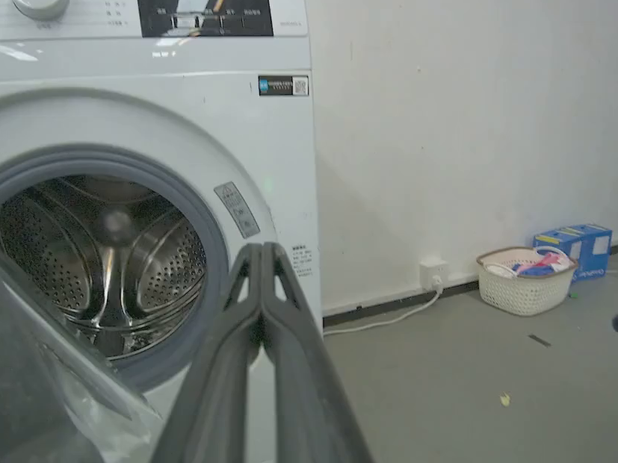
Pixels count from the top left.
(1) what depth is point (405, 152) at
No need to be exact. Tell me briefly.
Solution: Around 1.18 meters.
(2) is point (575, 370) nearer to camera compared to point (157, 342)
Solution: Nope.
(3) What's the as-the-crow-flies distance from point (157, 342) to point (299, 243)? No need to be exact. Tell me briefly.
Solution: That's roughly 0.25 meters.
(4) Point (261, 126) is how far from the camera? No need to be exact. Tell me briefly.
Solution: It's 0.45 meters away.
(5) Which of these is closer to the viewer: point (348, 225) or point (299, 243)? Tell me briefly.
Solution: It's point (299, 243).
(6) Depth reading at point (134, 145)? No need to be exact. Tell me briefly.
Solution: About 0.41 meters from the camera.
